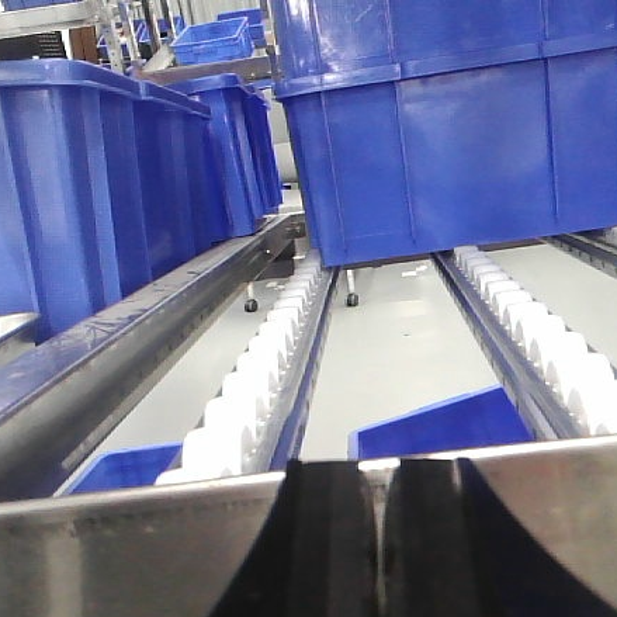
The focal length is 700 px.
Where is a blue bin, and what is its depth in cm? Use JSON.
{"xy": [31, 218], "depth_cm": 44.1}
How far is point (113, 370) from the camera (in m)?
0.376
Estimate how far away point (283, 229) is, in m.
1.053
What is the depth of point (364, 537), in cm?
9.3
